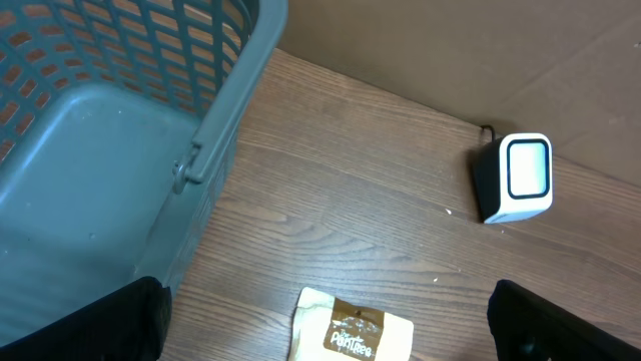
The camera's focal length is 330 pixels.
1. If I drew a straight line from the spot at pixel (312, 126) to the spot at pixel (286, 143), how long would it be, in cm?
5.0
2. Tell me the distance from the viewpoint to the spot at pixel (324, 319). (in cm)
40.4
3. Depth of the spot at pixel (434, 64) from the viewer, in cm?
47.5
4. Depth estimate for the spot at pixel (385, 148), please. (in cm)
51.4
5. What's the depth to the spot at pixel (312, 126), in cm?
50.1
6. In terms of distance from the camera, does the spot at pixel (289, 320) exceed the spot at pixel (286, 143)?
nope
